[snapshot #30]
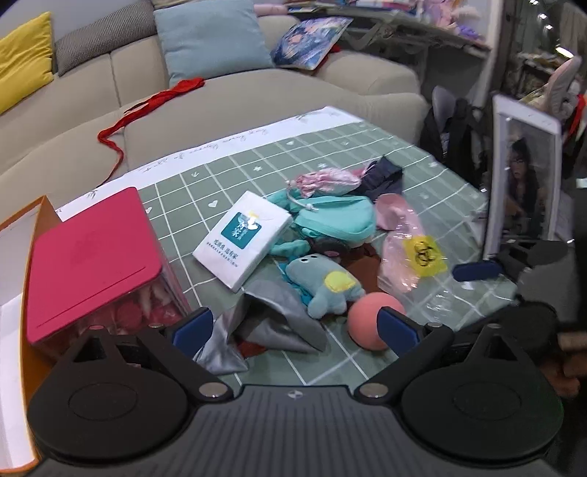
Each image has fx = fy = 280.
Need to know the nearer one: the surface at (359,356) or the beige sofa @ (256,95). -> surface at (359,356)
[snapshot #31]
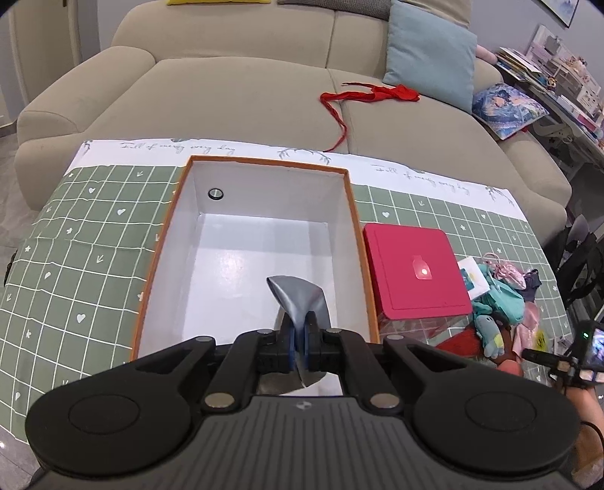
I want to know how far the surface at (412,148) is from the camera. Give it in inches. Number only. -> 26.4
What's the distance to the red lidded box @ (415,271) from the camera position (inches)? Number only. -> 11.1
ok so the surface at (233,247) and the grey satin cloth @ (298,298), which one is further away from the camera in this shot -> surface at (233,247)
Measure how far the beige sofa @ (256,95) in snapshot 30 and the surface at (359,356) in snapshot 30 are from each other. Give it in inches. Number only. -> 28.8
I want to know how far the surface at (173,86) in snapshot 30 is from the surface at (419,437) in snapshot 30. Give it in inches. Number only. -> 43.0
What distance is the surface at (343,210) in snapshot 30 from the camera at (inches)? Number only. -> 11.8
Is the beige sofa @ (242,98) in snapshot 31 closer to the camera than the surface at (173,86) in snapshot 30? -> yes
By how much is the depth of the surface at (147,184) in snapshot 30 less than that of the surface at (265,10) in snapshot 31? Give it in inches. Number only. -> 15.5
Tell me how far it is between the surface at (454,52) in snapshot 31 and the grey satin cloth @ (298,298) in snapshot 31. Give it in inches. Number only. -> 50.0
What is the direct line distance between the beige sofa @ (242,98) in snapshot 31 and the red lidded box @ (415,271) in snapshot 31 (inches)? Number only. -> 25.5
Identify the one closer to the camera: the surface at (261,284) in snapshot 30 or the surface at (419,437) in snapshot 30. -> surface at (419,437) in snapshot 30
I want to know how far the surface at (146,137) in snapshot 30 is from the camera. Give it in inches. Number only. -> 22.1
